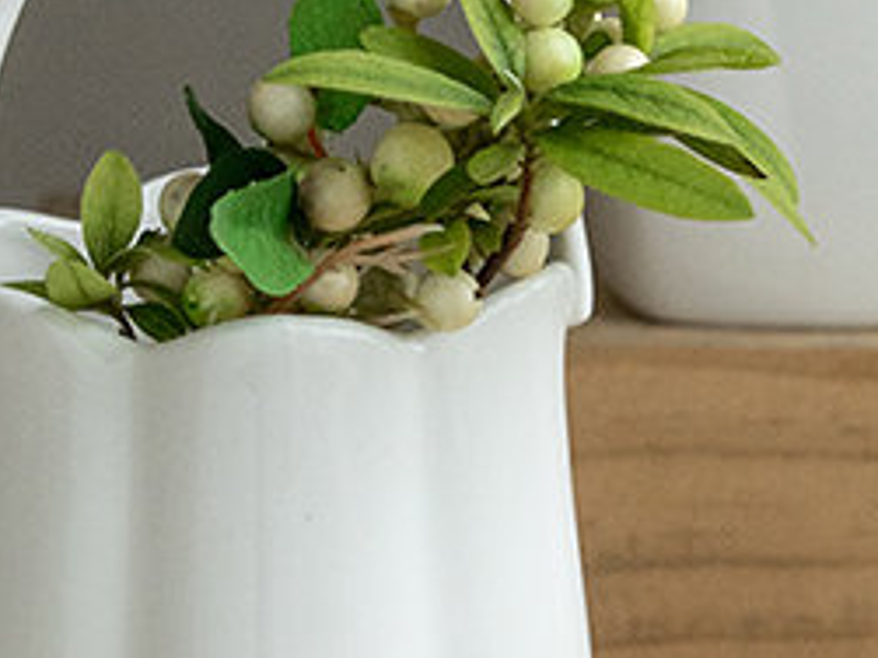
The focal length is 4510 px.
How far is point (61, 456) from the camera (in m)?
0.55
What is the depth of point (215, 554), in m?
0.54
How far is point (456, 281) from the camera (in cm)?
54.5
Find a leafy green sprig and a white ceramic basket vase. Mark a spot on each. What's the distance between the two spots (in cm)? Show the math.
Leafy green sprig: pixel (435, 145), depth ≈ 54.1 cm
White ceramic basket vase: pixel (236, 575), depth ≈ 54.4 cm
Difference across the image ≈ 5.7 cm
Depth difference = 54.4 - 54.1 = 0.3 cm
Straight-line distance = √(difference across the image² + depth difference²) = √(5.7² + 0.3²) = 5.7 cm
